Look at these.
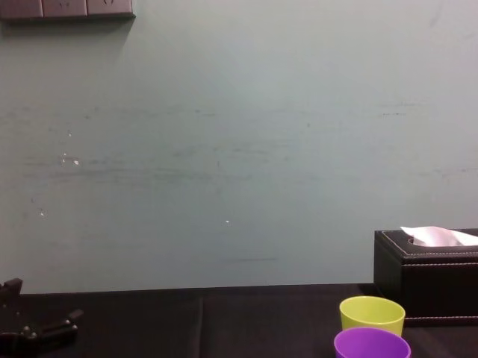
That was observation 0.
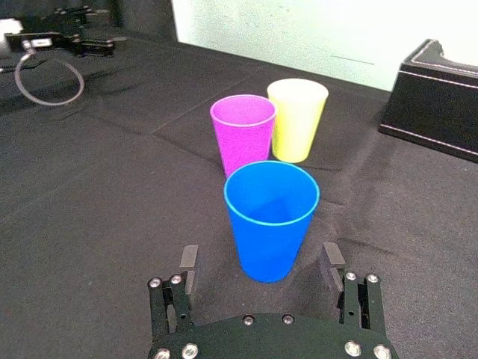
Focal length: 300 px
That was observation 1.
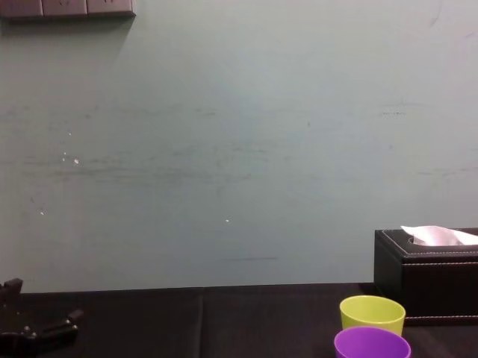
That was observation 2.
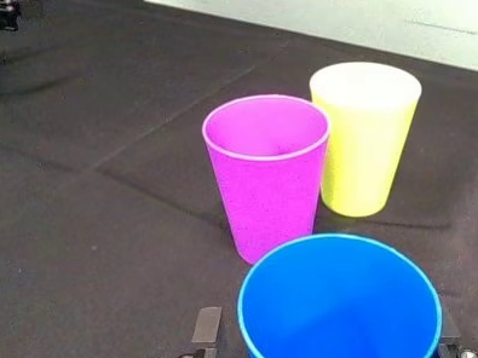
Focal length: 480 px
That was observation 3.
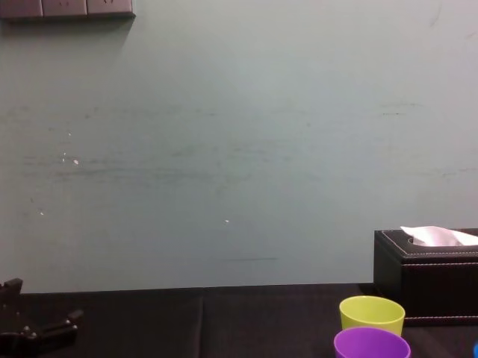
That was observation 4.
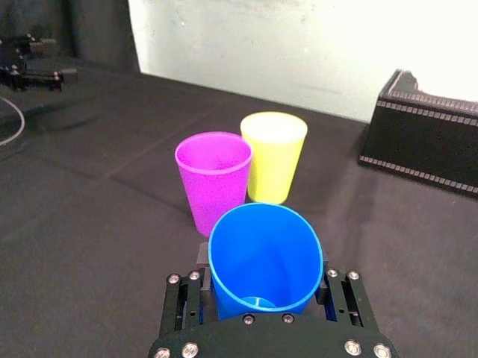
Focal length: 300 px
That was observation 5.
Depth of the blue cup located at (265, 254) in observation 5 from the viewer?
The camera is 19.8 cm from the blue cup located at (265, 254) in observation 5.
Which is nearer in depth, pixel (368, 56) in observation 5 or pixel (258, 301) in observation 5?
The closer one is pixel (258, 301) in observation 5.
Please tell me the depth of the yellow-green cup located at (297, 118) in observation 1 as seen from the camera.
About 30.5 cm from the camera.
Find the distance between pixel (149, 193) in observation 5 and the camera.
Close to 32.5 cm.
